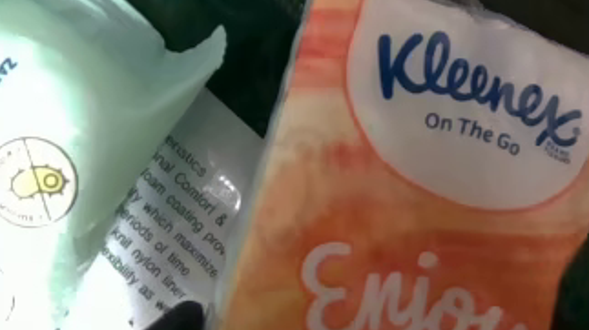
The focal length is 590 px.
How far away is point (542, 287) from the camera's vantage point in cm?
7.6

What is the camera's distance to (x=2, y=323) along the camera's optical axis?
0.311 ft

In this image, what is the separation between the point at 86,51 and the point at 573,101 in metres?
0.07

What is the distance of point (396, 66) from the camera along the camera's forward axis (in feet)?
0.24

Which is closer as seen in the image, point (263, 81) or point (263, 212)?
point (263, 212)

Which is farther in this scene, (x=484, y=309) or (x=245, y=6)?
(x=245, y=6)

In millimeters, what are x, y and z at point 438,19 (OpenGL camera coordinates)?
(19, 19, -74)

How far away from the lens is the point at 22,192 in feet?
0.30

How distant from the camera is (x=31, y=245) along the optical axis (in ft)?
0.30

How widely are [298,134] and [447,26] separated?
2.4 centimetres

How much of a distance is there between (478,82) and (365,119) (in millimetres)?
16

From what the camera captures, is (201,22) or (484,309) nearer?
(484,309)

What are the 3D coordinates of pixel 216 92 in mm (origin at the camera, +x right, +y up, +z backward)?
(-14, 13, -108)

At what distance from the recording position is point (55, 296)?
0.10 metres

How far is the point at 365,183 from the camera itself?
7.6cm

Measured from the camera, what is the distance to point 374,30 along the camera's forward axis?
0.244ft

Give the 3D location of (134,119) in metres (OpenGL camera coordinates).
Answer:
(-0.023, 0.007, -0.090)

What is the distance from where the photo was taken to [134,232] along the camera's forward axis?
0.11 meters
